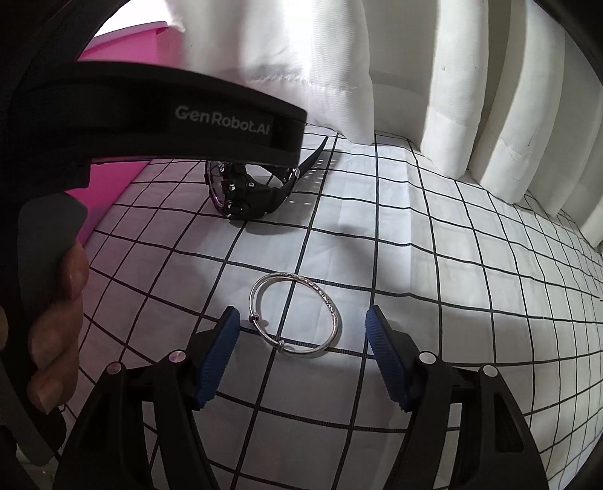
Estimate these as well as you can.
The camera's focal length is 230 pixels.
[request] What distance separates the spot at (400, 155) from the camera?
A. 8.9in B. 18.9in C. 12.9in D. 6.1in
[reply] A. 8.9in
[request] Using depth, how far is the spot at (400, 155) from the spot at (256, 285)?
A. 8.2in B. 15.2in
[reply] A. 8.2in
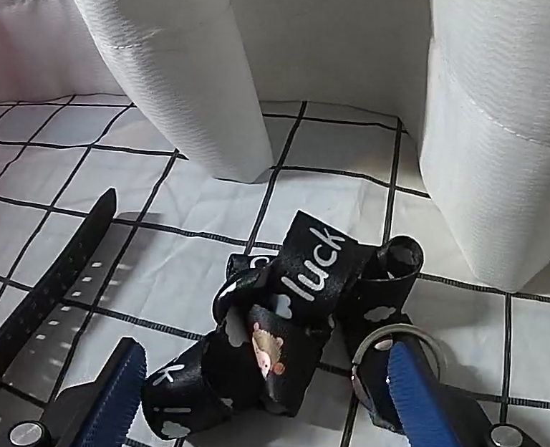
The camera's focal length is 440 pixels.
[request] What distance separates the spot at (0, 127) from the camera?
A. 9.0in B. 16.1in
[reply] A. 9.0in
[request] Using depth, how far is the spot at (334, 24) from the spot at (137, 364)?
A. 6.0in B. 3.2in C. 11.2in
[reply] A. 6.0in
